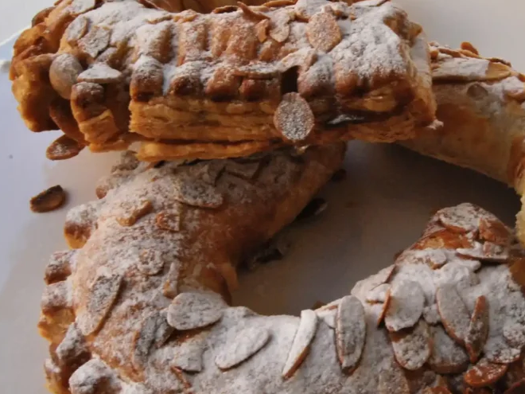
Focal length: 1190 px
straight-line distance pixel x=308, y=209 to the sliced almond at x=350, y=333: 7cm
more distant of pixel x=87, y=378 / pixel x=308, y=209: Pixel x=308, y=209
the sliced almond at x=350, y=333 range from camera: 30cm
real distance pixel x=274, y=68 to pixel x=87, y=378: 9cm
distance from camera to pixel x=274, y=68: 32cm
depth reading for pixel x=256, y=132: 33cm
